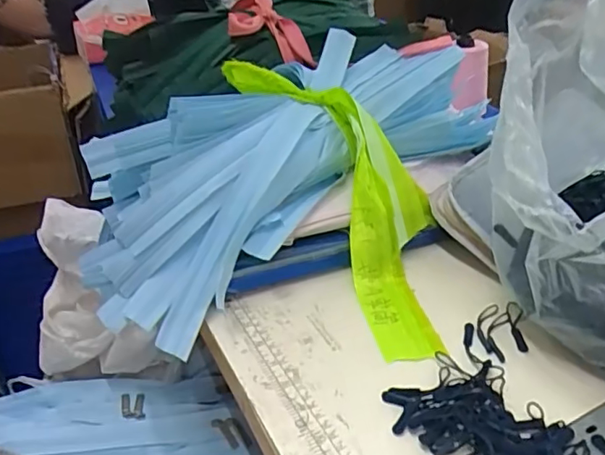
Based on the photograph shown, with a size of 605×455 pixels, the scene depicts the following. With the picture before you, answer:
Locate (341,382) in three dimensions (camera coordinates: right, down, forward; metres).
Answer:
(0.032, 0.124, 0.441)

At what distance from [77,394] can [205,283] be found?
298 millimetres

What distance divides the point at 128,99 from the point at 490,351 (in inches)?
19.31

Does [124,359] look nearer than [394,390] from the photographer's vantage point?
No

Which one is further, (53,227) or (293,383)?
(53,227)

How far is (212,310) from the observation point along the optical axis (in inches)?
19.42

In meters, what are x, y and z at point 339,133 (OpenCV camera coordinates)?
(0.039, -0.099, 0.581)

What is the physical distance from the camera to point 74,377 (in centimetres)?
68.1

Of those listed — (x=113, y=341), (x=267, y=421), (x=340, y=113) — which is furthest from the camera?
(x=113, y=341)

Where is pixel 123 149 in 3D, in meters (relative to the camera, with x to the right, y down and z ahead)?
(-0.169, -0.073, 0.517)

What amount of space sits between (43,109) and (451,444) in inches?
32.39

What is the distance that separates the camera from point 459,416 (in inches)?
15.30

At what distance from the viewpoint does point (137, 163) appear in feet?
1.69

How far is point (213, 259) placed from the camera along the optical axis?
1.642 ft

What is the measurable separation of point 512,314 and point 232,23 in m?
0.45

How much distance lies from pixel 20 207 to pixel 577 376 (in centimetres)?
87.5

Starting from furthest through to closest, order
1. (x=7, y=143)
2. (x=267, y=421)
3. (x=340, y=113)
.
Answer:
(x=7, y=143) → (x=340, y=113) → (x=267, y=421)

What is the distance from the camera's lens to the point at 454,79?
64.4 cm

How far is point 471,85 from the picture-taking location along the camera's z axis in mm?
688

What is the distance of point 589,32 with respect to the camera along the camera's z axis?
31.8 cm

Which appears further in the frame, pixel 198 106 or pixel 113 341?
pixel 113 341

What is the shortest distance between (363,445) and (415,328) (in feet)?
0.41

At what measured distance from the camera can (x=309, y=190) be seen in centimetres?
55.8
